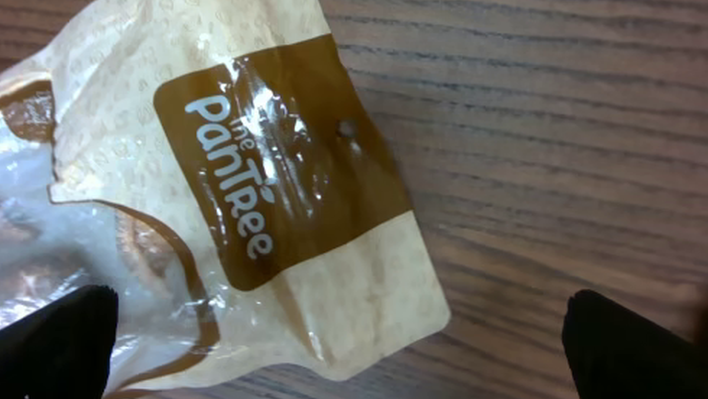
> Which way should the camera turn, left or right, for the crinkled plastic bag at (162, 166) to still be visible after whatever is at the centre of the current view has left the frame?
left
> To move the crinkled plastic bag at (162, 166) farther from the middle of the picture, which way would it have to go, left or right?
left
